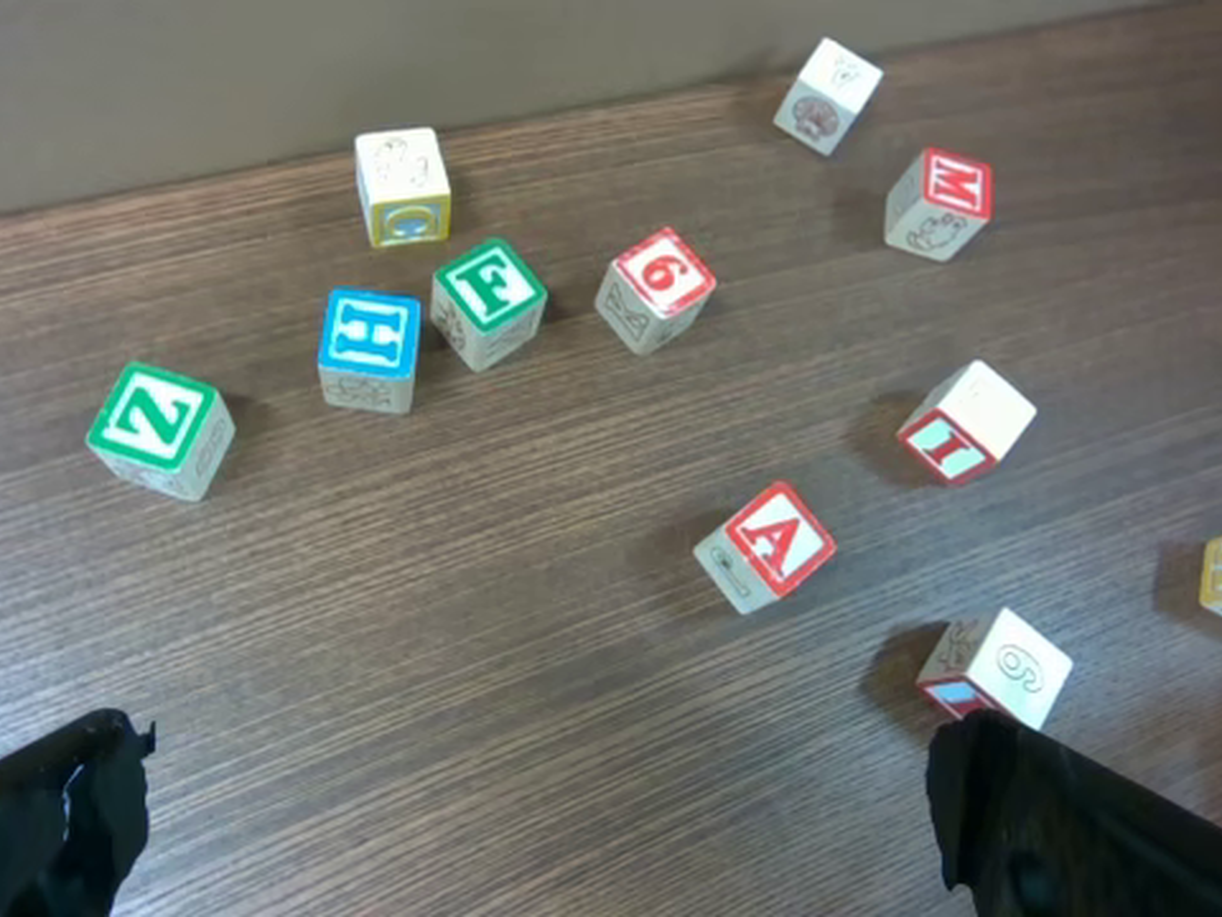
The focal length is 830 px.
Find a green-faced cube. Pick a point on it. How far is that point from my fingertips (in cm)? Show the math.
Where the fingertips would meet: at (546, 752), depth: about 9.5 cm
Green-faced cube: at (487, 306), depth: about 28.5 cm
Ahead = object depth - fingertip depth = 28.5 - 9.5 = 19.0 cm
Right of the fingertips: about -2.2 cm
Down from the fingertips: about -8.6 cm
Distance = sqrt(ahead^2 + right^2 + down^2) = sqrt(19.0^2 + (-2.2)^2 + (-8.6)^2) = 21.0 cm
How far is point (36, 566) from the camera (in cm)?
26.1
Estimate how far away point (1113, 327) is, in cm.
36.7
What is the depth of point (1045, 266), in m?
0.374
